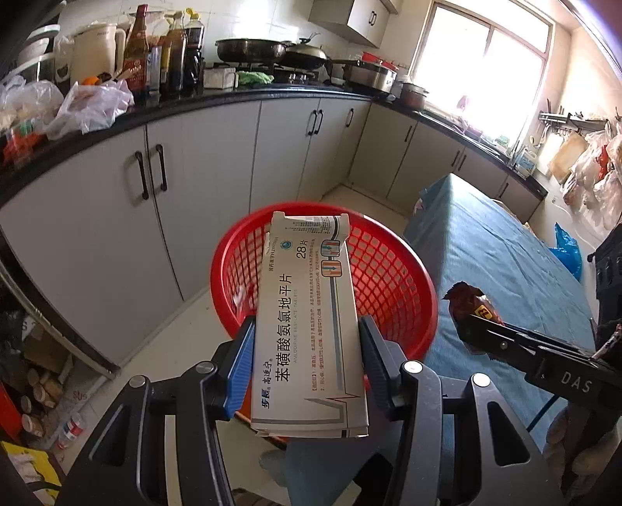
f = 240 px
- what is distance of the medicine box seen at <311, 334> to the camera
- 10.9 cm.
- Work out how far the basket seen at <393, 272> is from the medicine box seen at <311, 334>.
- 18.1 cm.
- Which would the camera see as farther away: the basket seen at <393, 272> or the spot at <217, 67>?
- The spot at <217, 67>.
